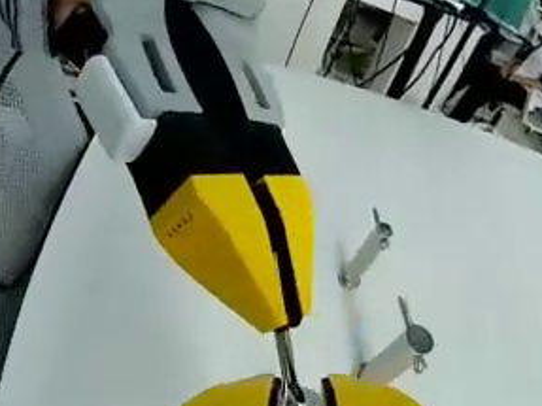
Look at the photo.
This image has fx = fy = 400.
**The surface at 157,361 to the surface at 444,252, how far? Reply in plain English.**
Estimated: 28.2 centimetres.

**The surface at 482,286 to the surface at 508,391, how far? Reply in plain English.**
Estimated: 11.3 centimetres.

**The surface at 503,57 to the surface at 371,236, how far? Reply in plain English.**
Estimated: 241.1 centimetres.

**How far does the camera sit from the surface at 503,57? Reply in plain English.**
Roughly 204.2 centimetres.

**How far does the surface at 508,391 lie from the point of view of this shot? Reply in plain English.**
Somewhere near 25.9 centimetres.

**camera to the surface at 233,140 distance pls
Reply in plain English.**
Estimated at 14.0 centimetres.

**Looking at this photo, what's the depth of the surface at 371,236? Reply in plain English.**
The depth is 26.8 centimetres.

**What depth does the camera see the surface at 157,361 at? Reply in plain English.**
About 21.6 centimetres from the camera.

